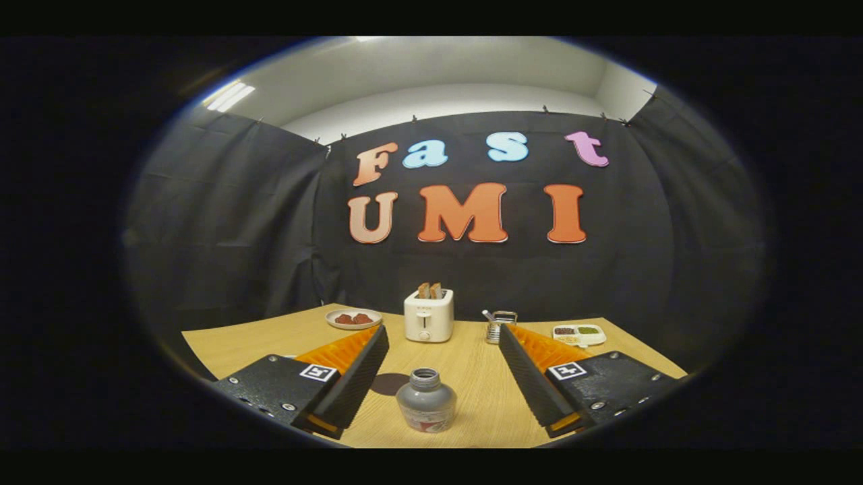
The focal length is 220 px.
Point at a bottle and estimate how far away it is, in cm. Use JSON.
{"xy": [423, 396], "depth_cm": 20.2}
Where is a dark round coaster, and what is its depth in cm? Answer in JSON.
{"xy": [388, 382], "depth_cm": 38.6}
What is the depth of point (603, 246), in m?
0.742
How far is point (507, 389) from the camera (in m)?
0.343
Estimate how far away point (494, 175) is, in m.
0.880
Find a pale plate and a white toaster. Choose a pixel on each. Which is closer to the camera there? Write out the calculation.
Pale plate: pixel (352, 312), depth ~ 89.3 cm
White toaster: pixel (429, 314), depth ~ 60.8 cm
Compare the depths: 60.8 < 89.3
Closer: white toaster
